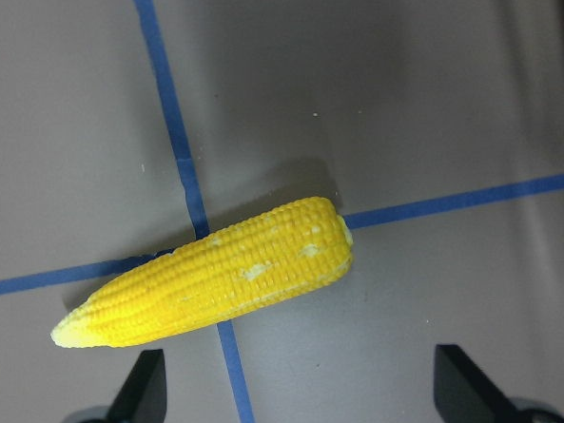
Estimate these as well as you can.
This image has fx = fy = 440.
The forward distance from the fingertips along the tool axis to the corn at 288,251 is 7.5 centimeters.
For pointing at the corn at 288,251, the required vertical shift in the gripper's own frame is up.
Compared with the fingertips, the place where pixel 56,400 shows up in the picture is lower.
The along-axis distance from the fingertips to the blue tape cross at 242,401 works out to 14.0 centimeters.
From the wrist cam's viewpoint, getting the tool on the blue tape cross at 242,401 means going down.
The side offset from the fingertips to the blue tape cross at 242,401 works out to 2.8 centimeters to the left.
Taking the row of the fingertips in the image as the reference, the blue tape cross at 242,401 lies below it.
